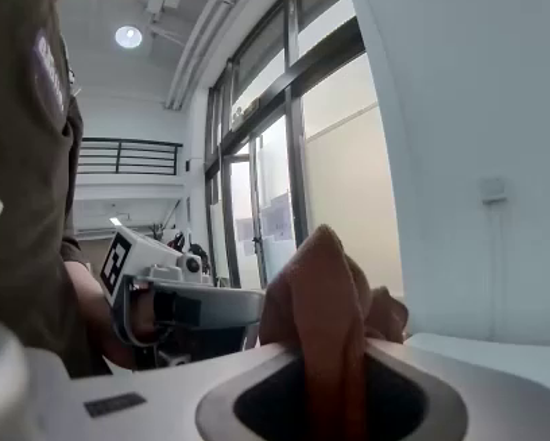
[request] Along the viewing direction, how far away is the spot at pixel (182, 220)?
[reply] 4.11 metres.
[request] If you stretched a string from the spot at pixel (345, 166) straight to the spot at pixel (295, 116), how long would it be?
[reply] 0.75 metres.
[request] is the spot at pixel (390, 93) behind the spot at pixel (233, 113) depth-wise
[reply] No.
[request] Which one is deeper in the image, the spot at pixel (295, 116) or the spot at pixel (341, 212)?
[reply] The spot at pixel (295, 116).
[request] Depth of the spot at pixel (248, 273) from the viewer?
[reply] 2.42 metres.
